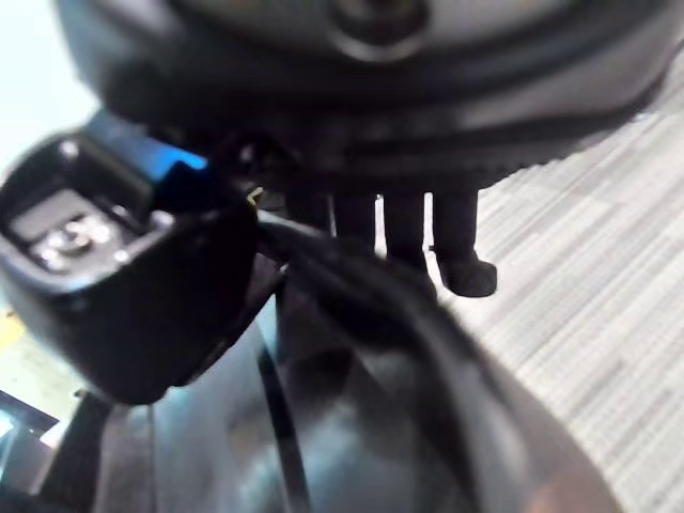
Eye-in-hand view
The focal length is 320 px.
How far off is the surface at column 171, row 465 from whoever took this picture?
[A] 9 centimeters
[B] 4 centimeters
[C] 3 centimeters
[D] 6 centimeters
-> A
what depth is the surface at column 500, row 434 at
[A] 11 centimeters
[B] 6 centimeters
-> B
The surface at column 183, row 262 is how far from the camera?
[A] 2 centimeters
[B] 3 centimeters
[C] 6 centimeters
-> C
